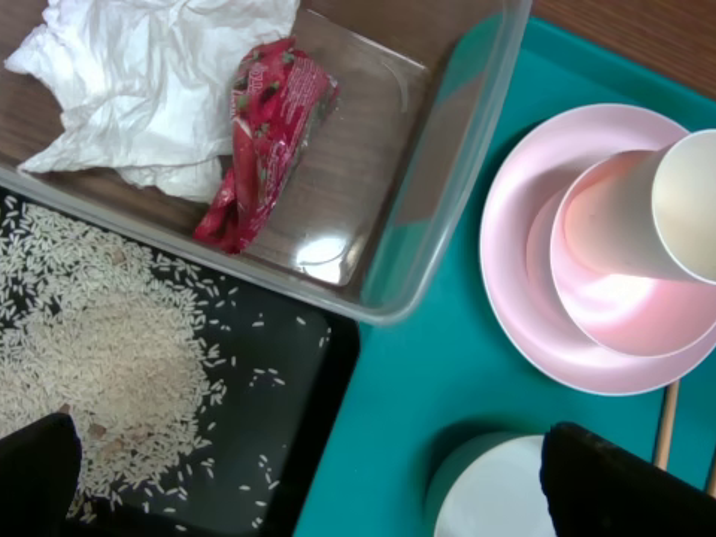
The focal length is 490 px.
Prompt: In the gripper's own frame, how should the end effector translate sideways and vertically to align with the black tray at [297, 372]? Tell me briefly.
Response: Shift 0.9 cm left and 11.8 cm down.

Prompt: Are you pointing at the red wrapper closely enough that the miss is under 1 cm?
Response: no

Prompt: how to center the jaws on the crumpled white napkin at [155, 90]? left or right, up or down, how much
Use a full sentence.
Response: The in-plane displacement between the gripper axis and the crumpled white napkin amounts to 8.5 cm left and 4.5 cm up.

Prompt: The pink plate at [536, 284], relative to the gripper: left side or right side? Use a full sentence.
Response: To reach the pink plate, the hand has to go right.

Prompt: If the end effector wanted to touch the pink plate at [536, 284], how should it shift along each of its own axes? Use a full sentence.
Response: The gripper should go 14.4 cm right, 7.3 cm down and 20.5 cm forward.

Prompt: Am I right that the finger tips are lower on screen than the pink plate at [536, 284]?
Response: Yes.

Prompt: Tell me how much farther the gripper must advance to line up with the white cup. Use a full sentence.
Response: The approach depth from the fingertips to the white cup is about 17.9 cm.

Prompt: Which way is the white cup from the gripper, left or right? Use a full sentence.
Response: For alignment with the white cup, the direction of travel is right.

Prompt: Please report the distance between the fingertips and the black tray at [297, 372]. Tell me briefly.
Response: Distance from the fingertips to the black tray: 21.0 cm.

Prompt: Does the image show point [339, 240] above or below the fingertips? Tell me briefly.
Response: In the image, point [339, 240] is above the fingertips.

